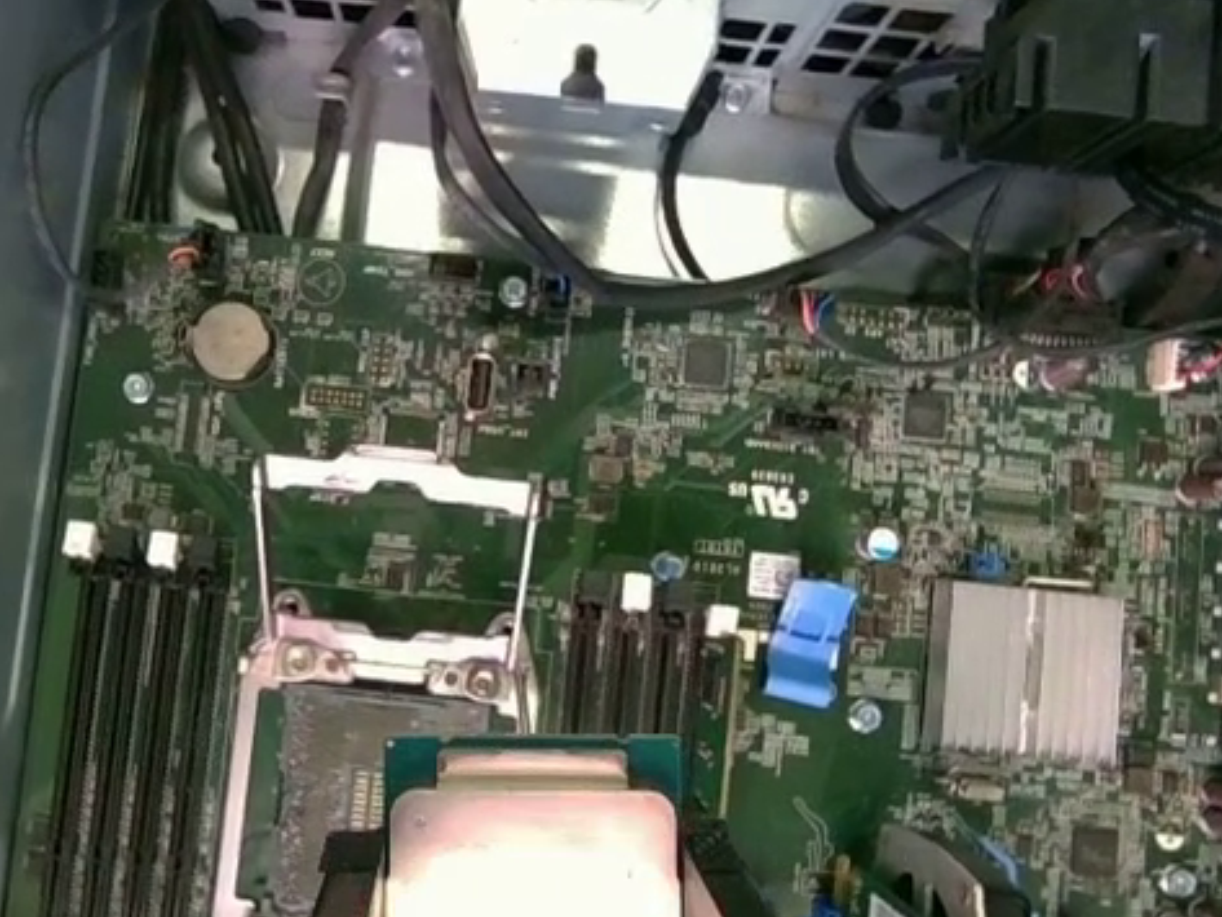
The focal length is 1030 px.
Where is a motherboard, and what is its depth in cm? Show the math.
Location: (910, 597)
Edges: (44, 603), (1215, 706)
Span in pixels = √((1215 − 44)² + (706 − 603)²) = 1176 px
Actual span ≈ 30.0 cm
Distance from the camera = focal length × actual span / span in pixels = 1030 × 30.0 / 1176 = 26.3 cm
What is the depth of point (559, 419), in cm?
26.6
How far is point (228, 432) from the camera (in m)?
0.265
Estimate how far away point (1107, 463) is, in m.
0.264
